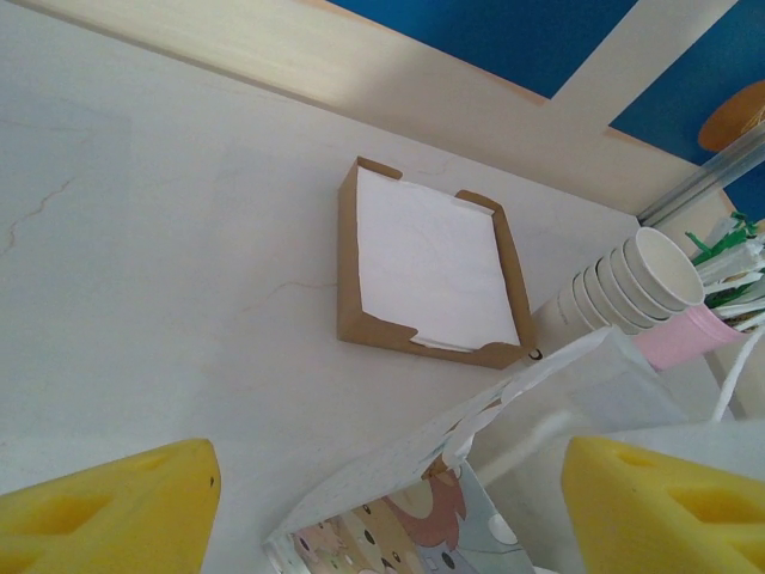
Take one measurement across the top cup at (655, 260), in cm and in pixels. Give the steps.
Physical span ≈ 7.9 cm
Opposite edges: (635, 236), (692, 305)
Span in the image = √((692 − 635)² + (305 − 236)²) = 89 px
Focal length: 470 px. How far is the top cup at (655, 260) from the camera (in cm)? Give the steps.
Distance = focal length × physical span ÷ span in the image = 470 × 7.9 ÷ 89 = 41.7 cm
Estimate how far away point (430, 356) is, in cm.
49.2
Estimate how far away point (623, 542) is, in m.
0.072
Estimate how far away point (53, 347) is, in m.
0.341
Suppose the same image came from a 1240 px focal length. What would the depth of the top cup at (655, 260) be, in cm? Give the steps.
Distance = focal length × physical span ÷ span in the image = 1240 × 7.9 ÷ 89 = 110.1 cm
